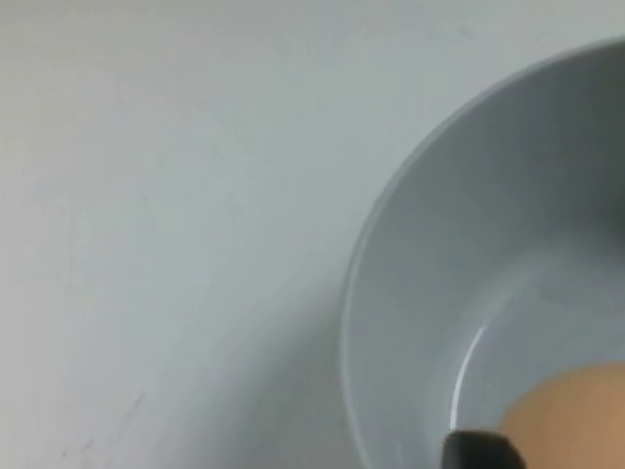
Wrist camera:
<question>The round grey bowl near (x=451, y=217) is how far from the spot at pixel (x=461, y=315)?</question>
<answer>approximately 2.5 cm</answer>
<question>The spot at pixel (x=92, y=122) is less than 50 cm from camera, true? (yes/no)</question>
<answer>yes</answer>
